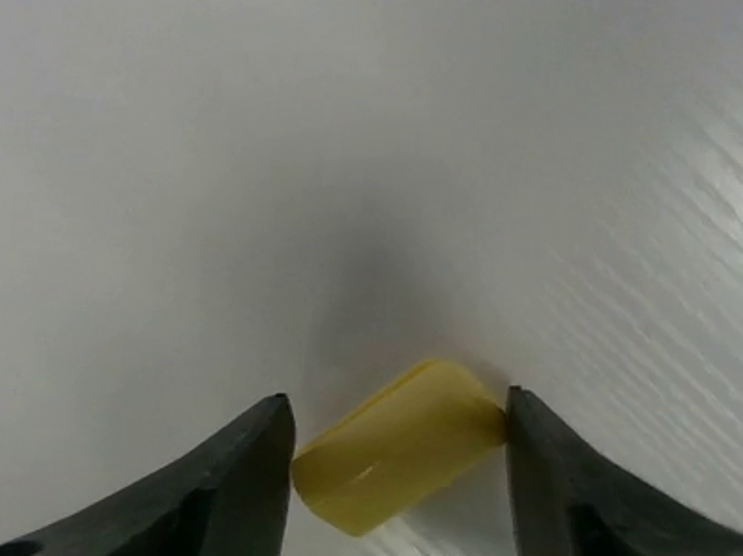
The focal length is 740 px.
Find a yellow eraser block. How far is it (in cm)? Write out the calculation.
Position in the image: (435, 420)
Edge pixels: (313, 510), (484, 386)
Size in the image = sqrt((484 - 313)^2 + (510 - 386)^2) = 211 px
Physical size ≈ 4.1 cm
Depth = focal length * physical size / size in the image = 740 * 4.1 / 211 = 14.4 cm
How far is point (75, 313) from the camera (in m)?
0.17
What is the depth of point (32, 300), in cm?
16.8
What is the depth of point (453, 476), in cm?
14.7
